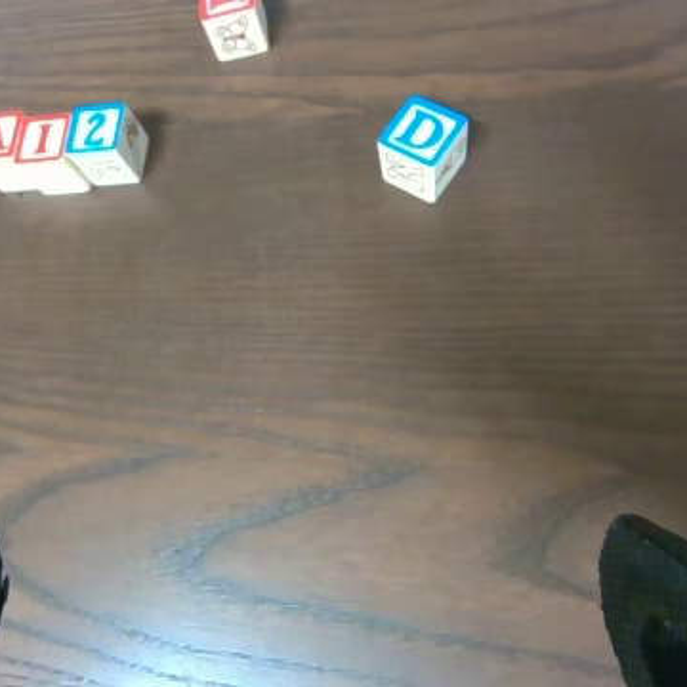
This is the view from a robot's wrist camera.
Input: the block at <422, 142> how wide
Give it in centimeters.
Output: 4.0 cm.
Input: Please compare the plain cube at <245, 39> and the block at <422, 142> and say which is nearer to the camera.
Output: The block.
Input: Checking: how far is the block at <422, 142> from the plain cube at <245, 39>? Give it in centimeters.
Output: 13.2 cm.
